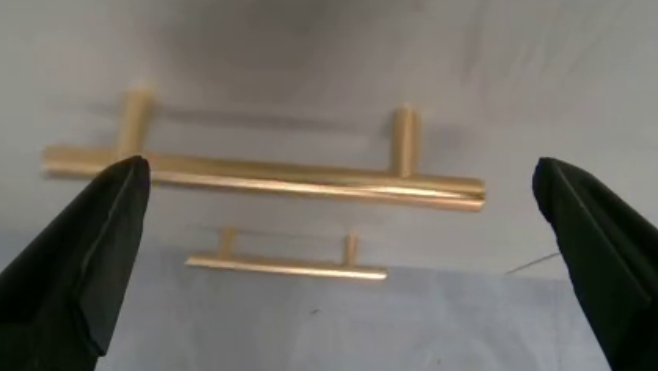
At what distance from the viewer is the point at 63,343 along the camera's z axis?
88mm

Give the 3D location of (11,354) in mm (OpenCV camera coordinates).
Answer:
(-48, 26, 76)

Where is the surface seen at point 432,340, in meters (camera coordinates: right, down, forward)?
(0.114, 0.172, 0.581)

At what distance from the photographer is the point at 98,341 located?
9.6cm

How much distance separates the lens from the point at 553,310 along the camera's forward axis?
597 mm

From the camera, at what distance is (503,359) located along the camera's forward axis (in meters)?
0.579

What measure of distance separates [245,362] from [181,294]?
10.5 cm

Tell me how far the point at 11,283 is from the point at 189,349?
51.6 centimetres

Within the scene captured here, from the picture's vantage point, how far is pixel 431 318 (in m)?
0.587

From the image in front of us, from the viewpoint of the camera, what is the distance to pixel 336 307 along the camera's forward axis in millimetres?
586

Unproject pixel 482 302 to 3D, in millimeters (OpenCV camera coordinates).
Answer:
(174, 133, 595)

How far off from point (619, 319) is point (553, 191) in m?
0.035

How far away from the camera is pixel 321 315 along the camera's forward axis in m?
0.583

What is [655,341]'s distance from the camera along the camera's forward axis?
0.304ft

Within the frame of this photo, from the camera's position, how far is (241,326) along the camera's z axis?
57.5 cm
